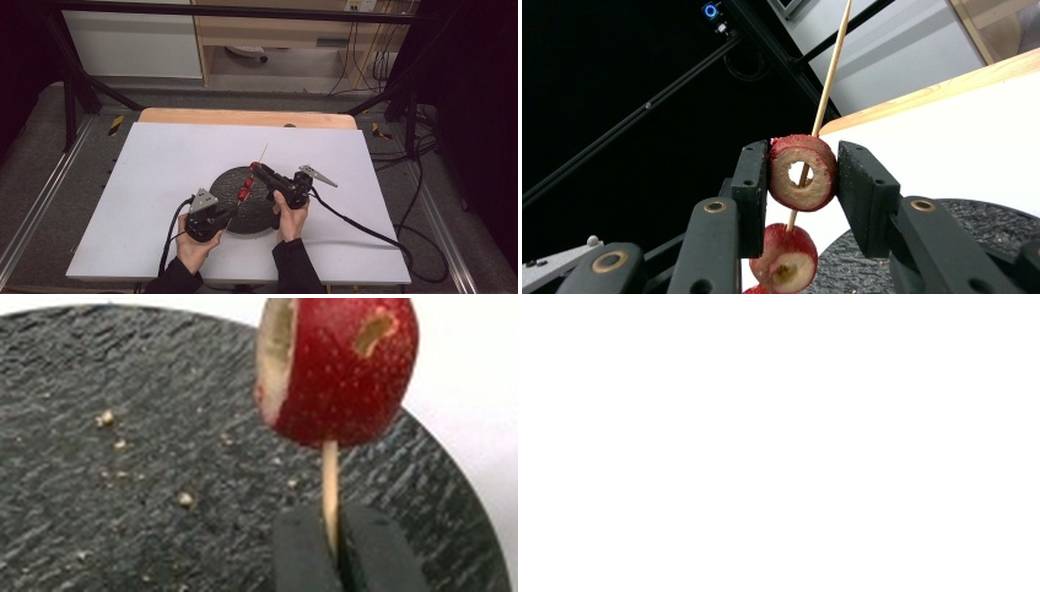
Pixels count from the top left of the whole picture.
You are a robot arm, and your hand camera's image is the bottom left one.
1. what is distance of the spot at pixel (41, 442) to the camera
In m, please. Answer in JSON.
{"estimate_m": 0.206}
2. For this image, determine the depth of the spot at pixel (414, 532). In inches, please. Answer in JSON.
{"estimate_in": 8.2}
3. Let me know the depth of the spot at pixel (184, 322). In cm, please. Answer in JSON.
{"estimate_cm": 25.9}
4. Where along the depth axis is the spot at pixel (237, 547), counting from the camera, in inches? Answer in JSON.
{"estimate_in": 7.7}
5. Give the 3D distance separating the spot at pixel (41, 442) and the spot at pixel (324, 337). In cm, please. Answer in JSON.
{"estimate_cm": 13.9}
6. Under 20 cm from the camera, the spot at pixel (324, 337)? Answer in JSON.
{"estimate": true}
